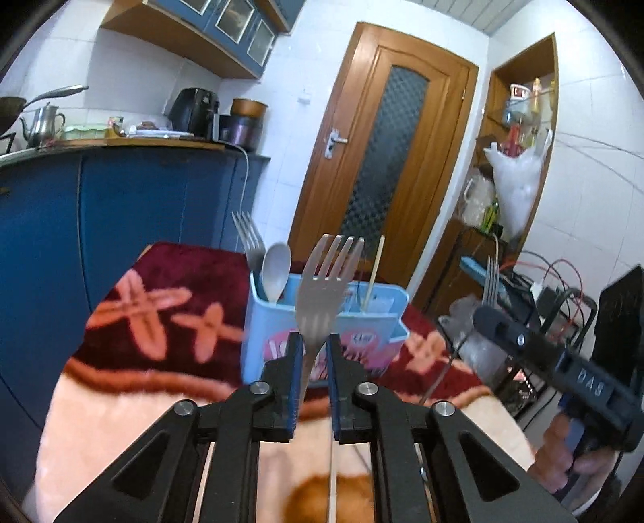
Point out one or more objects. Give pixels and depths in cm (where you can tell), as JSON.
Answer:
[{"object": "grey spoon", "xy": [276, 268], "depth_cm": 24.1}, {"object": "chopstick", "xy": [374, 270]}, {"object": "light blue utensil box", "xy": [362, 324], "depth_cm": 23.3}, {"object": "wooden door", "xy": [387, 161], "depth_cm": 132.8}, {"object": "beige plastic fork", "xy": [322, 290], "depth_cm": 11.3}]

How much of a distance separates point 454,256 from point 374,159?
0.918 meters

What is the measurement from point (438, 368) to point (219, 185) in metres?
1.113

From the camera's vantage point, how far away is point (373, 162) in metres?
1.334

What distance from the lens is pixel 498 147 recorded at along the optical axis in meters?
0.849

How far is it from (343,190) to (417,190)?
1.538 feet

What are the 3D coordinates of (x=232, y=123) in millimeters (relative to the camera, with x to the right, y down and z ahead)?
(-471, -856, 1152)

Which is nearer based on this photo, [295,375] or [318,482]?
[295,375]

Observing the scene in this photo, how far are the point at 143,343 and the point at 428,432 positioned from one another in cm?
28.7

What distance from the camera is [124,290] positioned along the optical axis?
281 mm

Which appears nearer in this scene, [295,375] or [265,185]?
[295,375]

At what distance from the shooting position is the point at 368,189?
1.404 meters

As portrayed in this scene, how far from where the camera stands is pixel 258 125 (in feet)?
4.083

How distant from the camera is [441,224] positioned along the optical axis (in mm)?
1417

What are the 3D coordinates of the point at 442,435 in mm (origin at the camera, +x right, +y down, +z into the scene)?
(34, 43, 51)

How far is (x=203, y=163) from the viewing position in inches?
33.26

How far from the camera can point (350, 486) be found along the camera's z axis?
158 mm

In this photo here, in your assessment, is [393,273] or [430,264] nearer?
[430,264]
